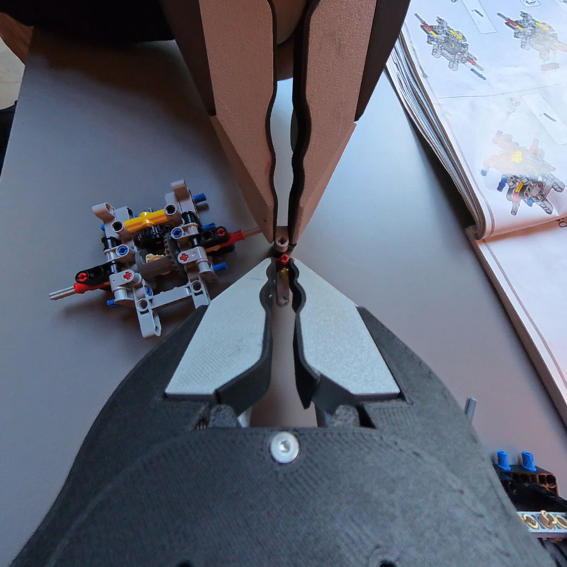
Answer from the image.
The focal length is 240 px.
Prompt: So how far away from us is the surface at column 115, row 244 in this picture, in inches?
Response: 5.6 in

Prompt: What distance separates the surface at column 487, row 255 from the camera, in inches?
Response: 6.6 in

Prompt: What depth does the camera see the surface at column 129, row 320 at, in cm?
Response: 15.2 cm

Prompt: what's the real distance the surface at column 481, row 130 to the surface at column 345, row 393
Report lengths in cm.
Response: 23.4 cm

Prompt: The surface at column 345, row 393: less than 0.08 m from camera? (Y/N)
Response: Y

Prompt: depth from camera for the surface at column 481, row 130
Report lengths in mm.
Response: 184 mm

